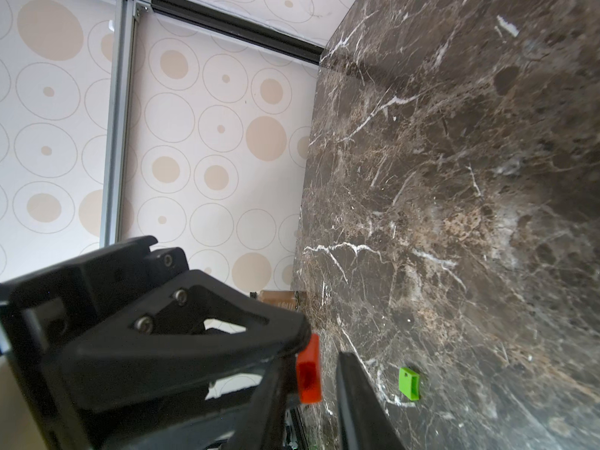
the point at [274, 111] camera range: 653 mm
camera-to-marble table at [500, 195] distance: 153 mm
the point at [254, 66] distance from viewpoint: 627 mm
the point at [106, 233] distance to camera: 576 mm
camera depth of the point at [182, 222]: 636 mm
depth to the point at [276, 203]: 687 mm
